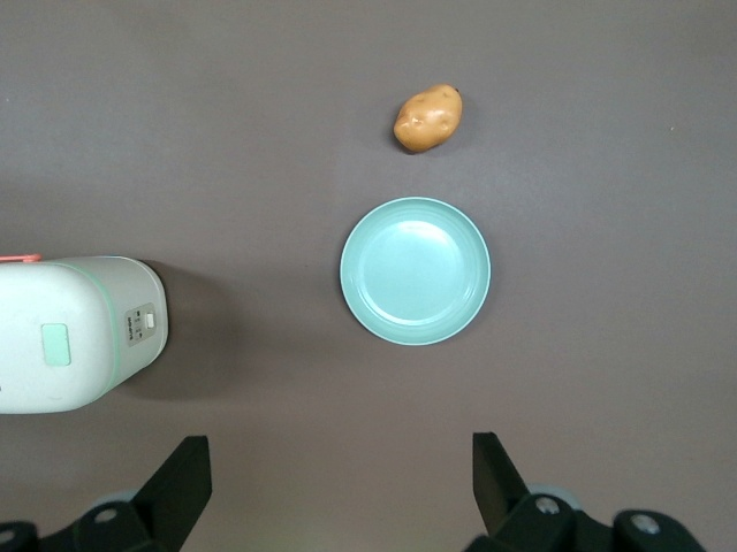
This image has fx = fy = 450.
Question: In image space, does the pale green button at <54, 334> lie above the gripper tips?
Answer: yes

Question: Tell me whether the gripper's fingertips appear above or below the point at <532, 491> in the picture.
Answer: above

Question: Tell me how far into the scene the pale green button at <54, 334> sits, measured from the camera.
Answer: 45 cm

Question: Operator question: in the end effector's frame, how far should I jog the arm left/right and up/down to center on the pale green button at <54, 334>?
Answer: 32 cm to the left, 4 cm down

